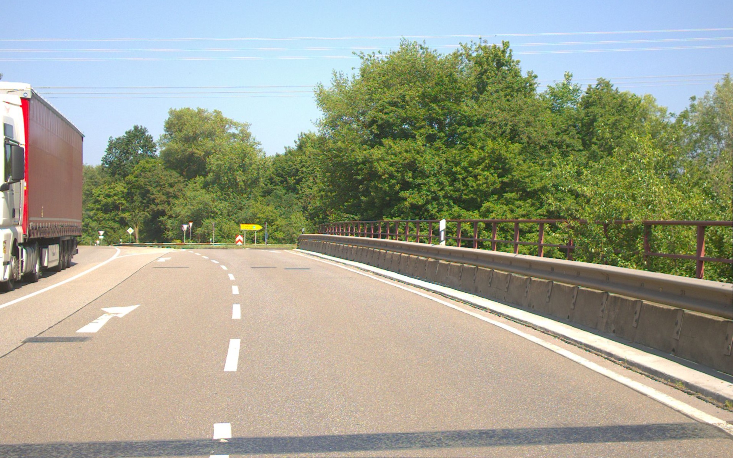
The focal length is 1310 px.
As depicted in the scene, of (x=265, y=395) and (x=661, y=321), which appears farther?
(x=661, y=321)

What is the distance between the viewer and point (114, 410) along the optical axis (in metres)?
9.73

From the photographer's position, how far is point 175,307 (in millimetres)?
20055

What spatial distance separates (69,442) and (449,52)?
207 ft

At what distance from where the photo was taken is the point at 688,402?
10.3 metres

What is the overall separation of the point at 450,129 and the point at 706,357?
51727 millimetres

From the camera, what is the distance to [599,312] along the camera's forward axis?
1571 cm

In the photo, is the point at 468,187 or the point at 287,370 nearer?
the point at 287,370

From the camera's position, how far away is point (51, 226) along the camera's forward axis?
1100 inches

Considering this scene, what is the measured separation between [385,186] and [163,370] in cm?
5036

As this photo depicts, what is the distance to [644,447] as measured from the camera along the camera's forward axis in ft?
27.5

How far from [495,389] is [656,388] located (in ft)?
4.58

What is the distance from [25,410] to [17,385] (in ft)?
4.53

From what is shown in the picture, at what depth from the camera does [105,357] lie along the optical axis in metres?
13.2

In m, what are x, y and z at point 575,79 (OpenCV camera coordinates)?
(10.84, -7.36, 67.09)

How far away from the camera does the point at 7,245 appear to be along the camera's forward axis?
79.3ft

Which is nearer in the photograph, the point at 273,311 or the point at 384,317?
the point at 384,317

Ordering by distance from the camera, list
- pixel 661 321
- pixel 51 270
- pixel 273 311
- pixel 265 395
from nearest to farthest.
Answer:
pixel 265 395
pixel 661 321
pixel 273 311
pixel 51 270

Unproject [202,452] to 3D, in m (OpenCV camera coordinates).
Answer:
(-1.00, 1.40, 8.09)

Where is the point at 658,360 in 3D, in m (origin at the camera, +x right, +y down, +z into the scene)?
(2.81, 1.28, 12.46)

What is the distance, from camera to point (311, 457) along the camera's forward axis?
803 cm

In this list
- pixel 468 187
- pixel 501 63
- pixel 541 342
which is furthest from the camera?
pixel 501 63

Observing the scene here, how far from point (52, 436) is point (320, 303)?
1242 cm
